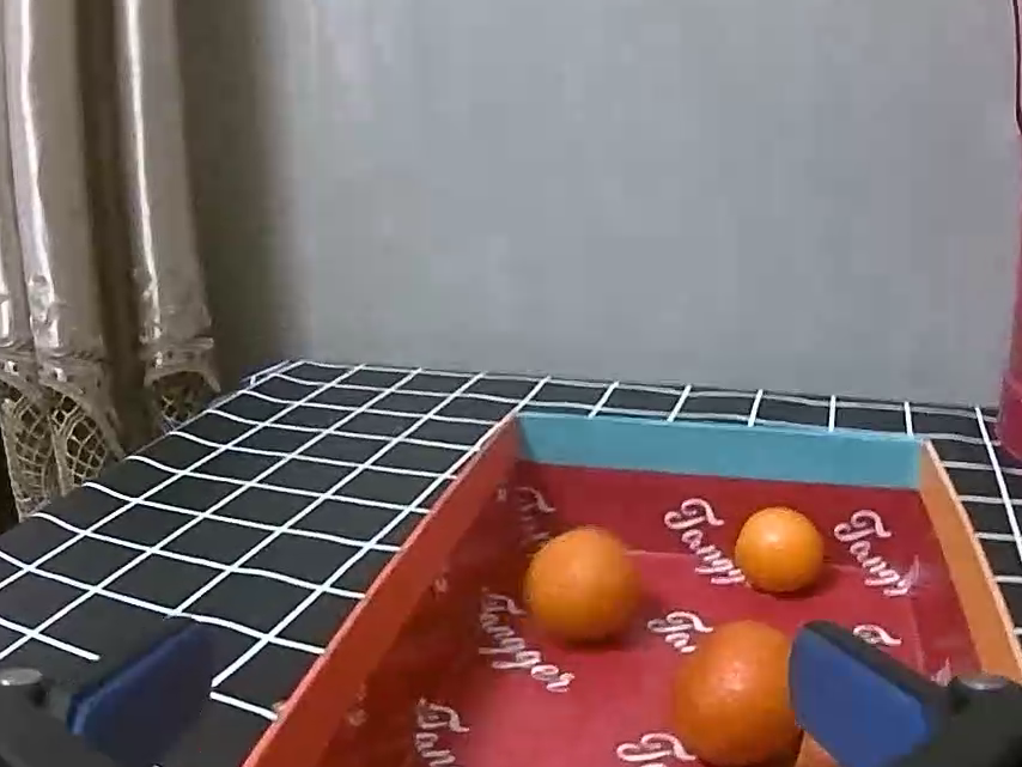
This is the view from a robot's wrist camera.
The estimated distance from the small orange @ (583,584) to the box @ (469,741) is 6.5 centimeters.
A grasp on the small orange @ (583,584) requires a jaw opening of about 3.8 centimeters.
